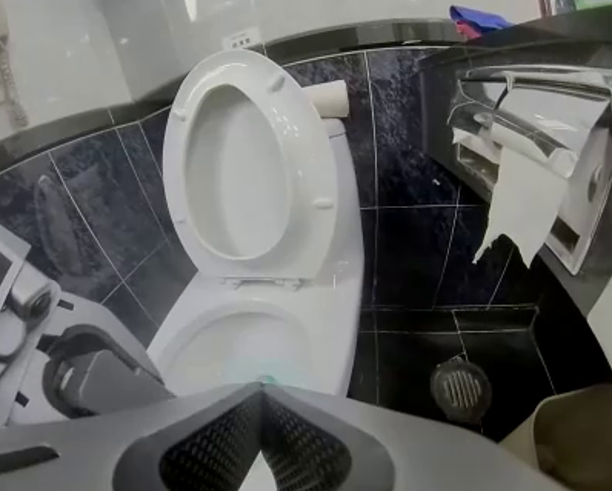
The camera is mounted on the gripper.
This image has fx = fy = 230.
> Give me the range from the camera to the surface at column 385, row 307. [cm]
87.1 cm
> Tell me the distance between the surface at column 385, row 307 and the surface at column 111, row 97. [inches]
45.8 in
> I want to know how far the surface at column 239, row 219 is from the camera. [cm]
46.5 cm
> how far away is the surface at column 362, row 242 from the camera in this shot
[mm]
567 mm
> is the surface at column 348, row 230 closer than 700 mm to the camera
Yes
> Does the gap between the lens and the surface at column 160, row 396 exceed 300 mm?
No
